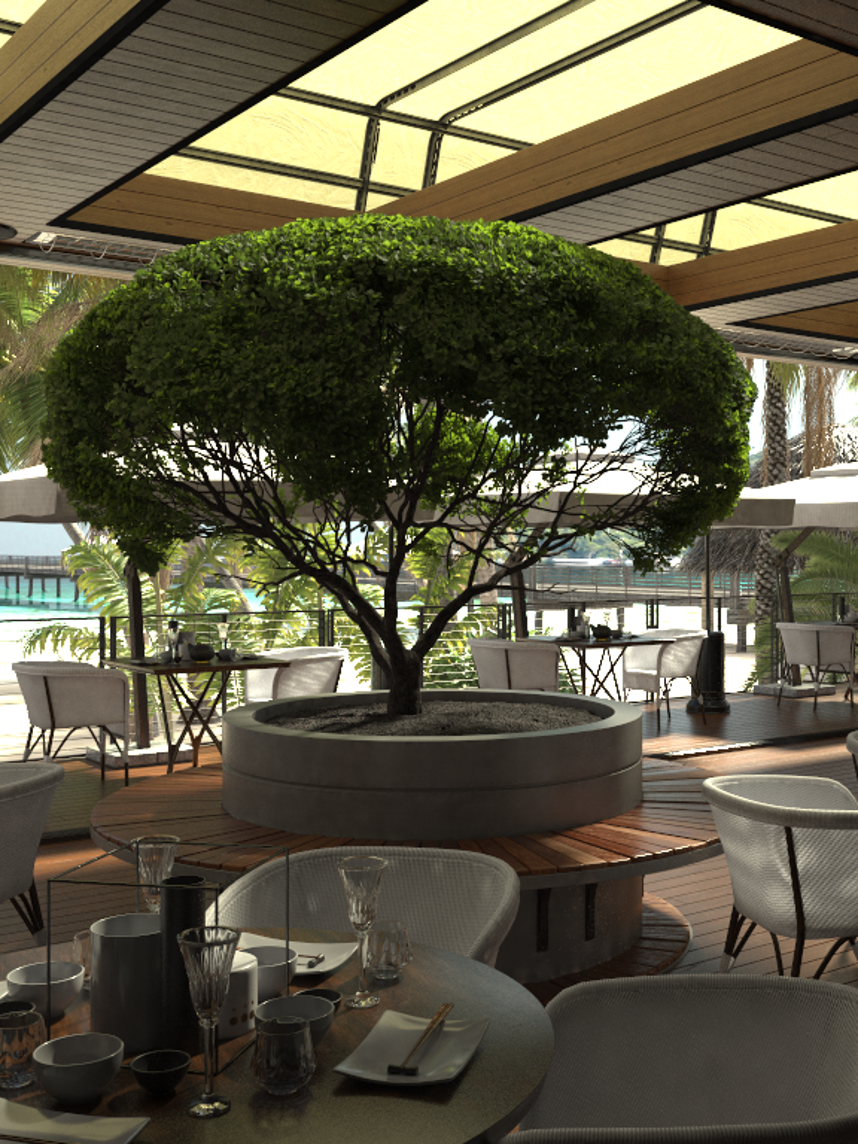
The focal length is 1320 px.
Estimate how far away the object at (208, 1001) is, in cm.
174.0
